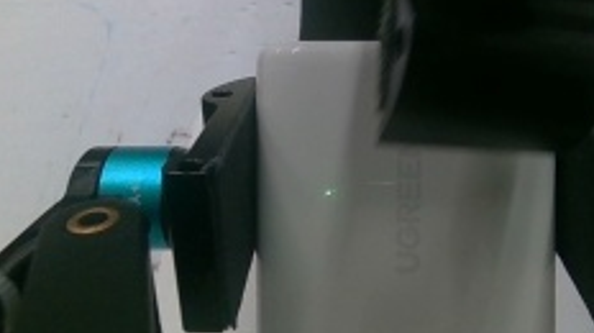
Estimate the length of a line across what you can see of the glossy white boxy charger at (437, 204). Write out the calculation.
True size ≈ 4.8 cm
Opposite edges: (259, 204), (551, 204)
Size in pixels = 551 - 259 = 292 px
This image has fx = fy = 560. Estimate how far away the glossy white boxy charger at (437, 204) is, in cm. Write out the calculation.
Distance from the camera = focal length · true size / size in pixels = 560 · 4.8 / 292 = 9.2 cm
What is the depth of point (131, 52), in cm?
32.0
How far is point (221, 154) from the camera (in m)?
0.080
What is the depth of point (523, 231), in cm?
9.0
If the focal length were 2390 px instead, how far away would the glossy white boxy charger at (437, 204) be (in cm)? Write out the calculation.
Distance from the camera = focal length · true size / size in pixels = 2390 · 4.8 / 292 = 39.3 cm
